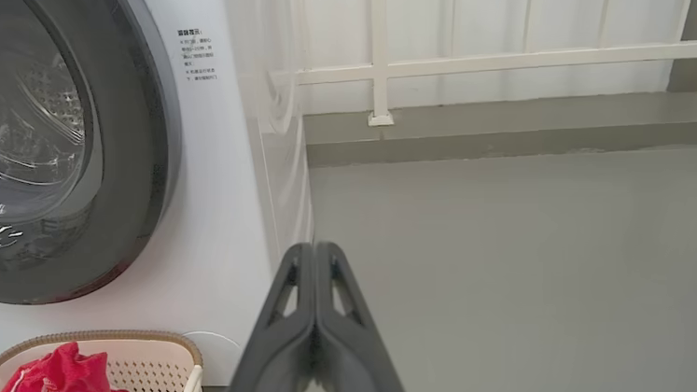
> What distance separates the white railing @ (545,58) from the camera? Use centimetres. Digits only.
140.7
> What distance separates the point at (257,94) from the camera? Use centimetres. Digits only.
51.0
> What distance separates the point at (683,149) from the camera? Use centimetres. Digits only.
135.6
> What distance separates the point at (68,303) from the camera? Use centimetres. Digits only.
57.3
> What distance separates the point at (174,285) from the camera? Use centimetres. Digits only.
55.8
